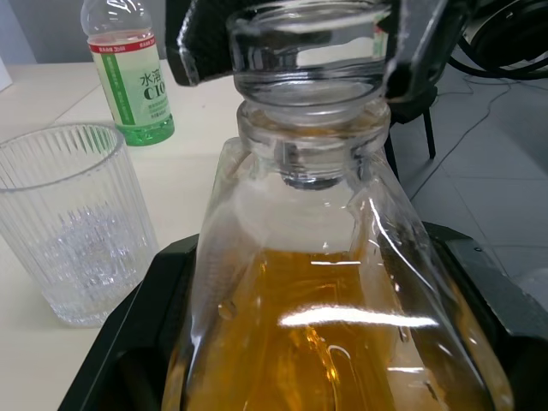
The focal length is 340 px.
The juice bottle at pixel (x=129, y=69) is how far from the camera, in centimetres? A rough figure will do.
Estimated at 32 centimetres.
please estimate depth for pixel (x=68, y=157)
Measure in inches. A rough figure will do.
That's 7 inches.
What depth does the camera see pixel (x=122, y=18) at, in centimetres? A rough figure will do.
Somewhere near 30 centimetres.
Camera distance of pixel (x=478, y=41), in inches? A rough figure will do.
The depth is 10 inches.
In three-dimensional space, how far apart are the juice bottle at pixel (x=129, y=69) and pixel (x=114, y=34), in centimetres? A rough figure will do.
I get 3 centimetres.
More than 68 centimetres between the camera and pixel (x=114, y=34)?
Nope.
